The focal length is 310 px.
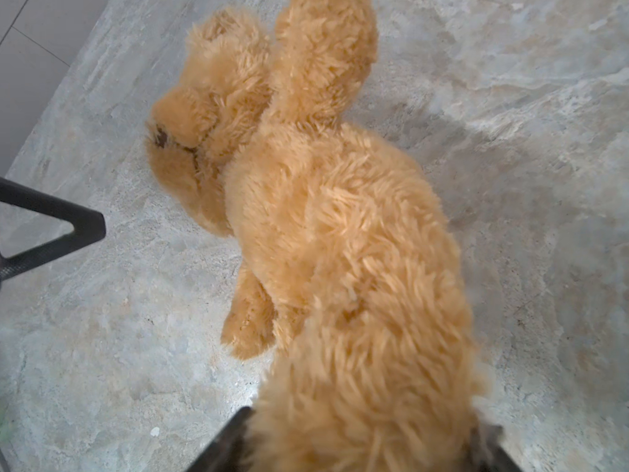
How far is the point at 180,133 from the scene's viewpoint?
208mm

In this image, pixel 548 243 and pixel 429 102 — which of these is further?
pixel 429 102

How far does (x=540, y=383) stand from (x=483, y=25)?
0.23 m

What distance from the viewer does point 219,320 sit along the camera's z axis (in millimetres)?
263

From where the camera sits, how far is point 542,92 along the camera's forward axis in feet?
0.64

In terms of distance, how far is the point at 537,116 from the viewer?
0.19m

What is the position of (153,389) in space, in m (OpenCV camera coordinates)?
(-0.133, 0.122, 0.274)

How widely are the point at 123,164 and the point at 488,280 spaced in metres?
0.38

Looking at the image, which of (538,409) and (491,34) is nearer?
(538,409)

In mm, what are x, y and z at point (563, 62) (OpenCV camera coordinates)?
(167, -109, 195)

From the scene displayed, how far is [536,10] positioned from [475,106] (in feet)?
0.26

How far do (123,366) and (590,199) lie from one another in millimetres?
380

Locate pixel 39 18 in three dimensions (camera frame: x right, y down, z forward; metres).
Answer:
(-0.375, -0.283, 0.488)

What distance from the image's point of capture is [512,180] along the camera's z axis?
0.625 feet

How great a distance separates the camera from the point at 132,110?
387mm

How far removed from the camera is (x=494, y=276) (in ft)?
0.59

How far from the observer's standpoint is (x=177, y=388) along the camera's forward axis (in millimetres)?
264

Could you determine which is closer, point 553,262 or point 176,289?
point 553,262

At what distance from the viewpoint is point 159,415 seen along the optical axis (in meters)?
0.27

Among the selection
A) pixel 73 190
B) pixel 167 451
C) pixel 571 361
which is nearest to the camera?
pixel 571 361

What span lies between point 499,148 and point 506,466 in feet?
0.62

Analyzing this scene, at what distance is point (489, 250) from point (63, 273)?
42.1 cm

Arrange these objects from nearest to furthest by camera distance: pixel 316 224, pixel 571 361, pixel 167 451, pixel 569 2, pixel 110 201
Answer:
pixel 316 224 < pixel 571 361 < pixel 569 2 < pixel 167 451 < pixel 110 201
